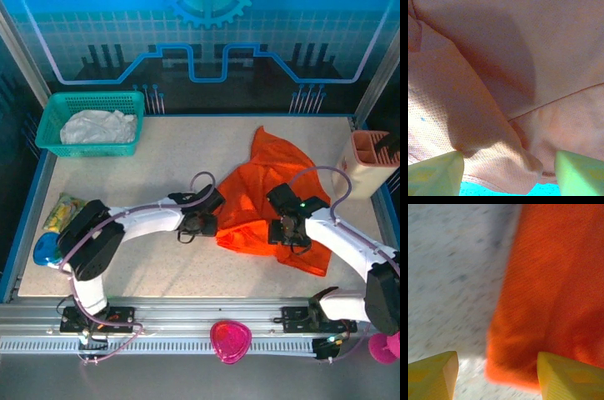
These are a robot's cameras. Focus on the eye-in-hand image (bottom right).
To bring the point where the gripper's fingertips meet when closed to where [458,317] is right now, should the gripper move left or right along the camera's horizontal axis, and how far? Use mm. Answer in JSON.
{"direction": "left", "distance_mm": 26}

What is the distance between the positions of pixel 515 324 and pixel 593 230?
3.21 inches

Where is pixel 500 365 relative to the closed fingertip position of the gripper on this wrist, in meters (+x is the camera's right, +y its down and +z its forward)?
(0.001, 0.008, 0.014)

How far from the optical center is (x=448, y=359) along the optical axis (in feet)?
0.255

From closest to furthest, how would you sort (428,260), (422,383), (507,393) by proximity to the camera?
(422,383)
(428,260)
(507,393)

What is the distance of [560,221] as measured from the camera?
0.104 metres

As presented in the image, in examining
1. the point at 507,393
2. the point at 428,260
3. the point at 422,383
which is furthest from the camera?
the point at 507,393

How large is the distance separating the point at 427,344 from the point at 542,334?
0.257 feet

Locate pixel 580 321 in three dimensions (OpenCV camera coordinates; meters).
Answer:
(0.052, 0.013, 0.114)

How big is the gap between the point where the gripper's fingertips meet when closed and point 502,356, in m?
0.014

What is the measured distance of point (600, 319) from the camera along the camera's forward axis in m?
0.116

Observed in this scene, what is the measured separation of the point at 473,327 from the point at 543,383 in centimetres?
5.4

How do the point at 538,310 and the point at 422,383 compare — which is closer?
the point at 422,383

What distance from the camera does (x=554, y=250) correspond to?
0.107m

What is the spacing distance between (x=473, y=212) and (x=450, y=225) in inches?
0.63

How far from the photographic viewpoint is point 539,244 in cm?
10.4

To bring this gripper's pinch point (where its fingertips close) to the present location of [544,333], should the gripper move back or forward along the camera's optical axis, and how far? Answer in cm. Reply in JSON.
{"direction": "forward", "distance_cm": 1.9}

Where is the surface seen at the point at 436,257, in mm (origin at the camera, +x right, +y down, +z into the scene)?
(-44, -28, 96)

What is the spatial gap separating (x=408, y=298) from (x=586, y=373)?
0.347 ft

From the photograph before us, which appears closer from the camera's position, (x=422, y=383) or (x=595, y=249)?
(x=422, y=383)

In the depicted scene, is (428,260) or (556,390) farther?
(428,260)

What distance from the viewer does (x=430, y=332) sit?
0.102 meters

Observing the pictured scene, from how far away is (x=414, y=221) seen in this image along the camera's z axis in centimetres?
9.1

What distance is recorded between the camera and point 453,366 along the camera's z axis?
3.35 inches

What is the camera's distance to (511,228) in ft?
0.336

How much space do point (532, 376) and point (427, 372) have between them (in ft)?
0.225

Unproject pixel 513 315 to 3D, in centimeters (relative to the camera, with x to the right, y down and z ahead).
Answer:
(0.5, 0.9, 10.5)
